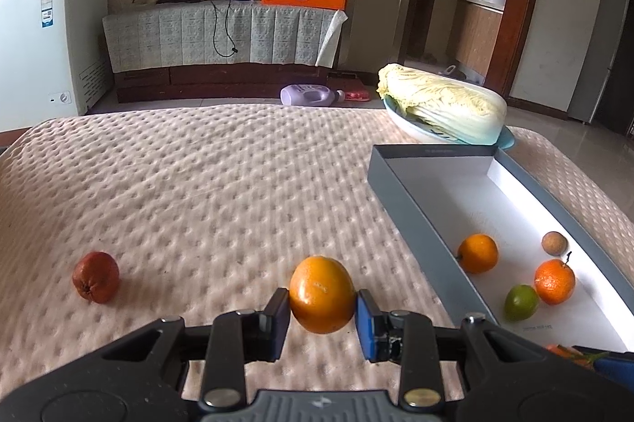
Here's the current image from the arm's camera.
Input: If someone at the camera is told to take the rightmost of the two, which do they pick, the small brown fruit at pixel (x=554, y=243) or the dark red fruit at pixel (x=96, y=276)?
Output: The small brown fruit
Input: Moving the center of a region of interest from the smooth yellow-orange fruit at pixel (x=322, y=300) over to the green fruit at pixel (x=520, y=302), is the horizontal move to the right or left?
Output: Right
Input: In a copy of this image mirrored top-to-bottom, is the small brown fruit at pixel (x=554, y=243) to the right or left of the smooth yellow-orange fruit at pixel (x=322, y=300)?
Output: Right
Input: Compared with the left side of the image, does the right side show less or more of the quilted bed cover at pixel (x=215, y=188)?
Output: Less
